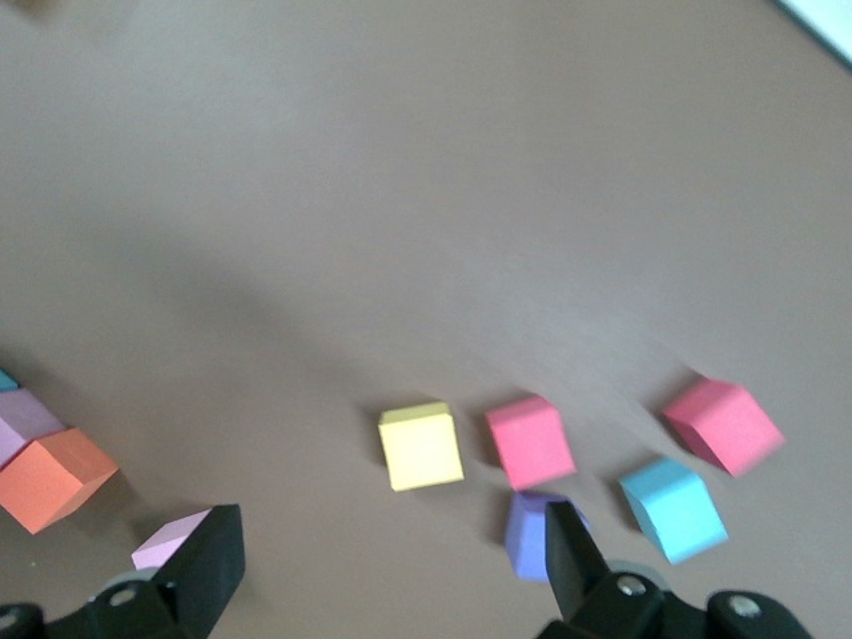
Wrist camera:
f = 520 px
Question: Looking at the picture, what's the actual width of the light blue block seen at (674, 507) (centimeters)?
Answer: ~7.3 cm

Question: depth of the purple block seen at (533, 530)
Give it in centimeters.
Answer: ~46.1 cm

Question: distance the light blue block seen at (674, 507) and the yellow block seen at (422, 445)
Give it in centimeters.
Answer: ~23.7 cm

